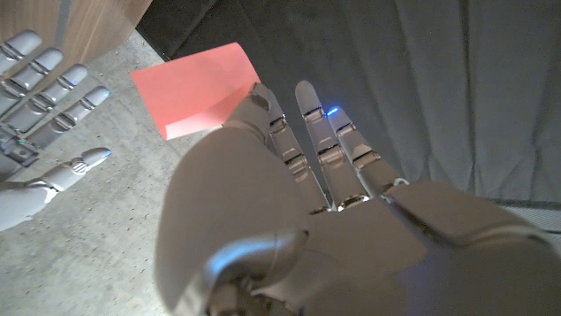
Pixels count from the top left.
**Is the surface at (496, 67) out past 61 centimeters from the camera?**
No

